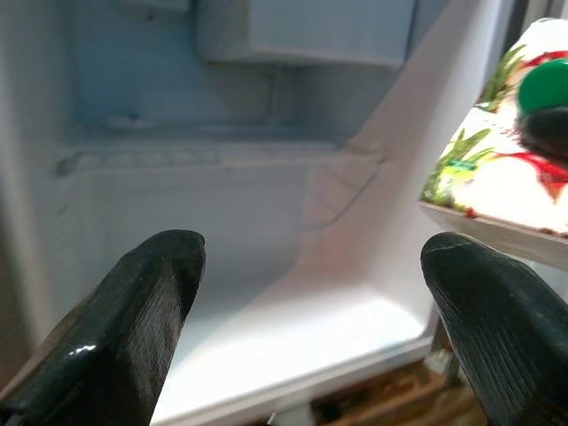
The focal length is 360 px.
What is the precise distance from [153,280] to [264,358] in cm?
31.8

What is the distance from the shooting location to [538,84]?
16.5cm

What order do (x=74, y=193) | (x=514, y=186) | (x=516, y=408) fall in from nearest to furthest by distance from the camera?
(x=516, y=408) < (x=514, y=186) < (x=74, y=193)

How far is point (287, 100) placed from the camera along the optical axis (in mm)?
575

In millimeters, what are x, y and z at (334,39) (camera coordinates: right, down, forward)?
(46, -164, 338)

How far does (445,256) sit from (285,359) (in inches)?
11.99

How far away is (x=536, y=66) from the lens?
0.558 feet

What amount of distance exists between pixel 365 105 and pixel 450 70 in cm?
11.7

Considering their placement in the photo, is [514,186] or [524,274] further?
[514,186]

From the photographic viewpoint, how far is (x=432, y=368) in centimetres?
40.3

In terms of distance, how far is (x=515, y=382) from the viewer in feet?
0.206

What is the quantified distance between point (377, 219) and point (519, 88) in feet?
0.948

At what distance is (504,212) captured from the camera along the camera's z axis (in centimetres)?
15.3

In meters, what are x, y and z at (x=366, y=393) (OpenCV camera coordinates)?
(0.083, 0.184, 0.368)

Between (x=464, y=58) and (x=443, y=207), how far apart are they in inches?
9.14

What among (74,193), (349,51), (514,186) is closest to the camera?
(514,186)

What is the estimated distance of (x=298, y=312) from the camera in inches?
16.84

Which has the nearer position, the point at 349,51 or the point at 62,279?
the point at 62,279

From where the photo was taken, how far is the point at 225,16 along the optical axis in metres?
0.368

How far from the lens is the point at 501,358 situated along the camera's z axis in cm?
6.6

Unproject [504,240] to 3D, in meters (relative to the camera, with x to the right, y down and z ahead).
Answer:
(0.098, 0.012, 0.160)

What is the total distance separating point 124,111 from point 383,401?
1.534ft
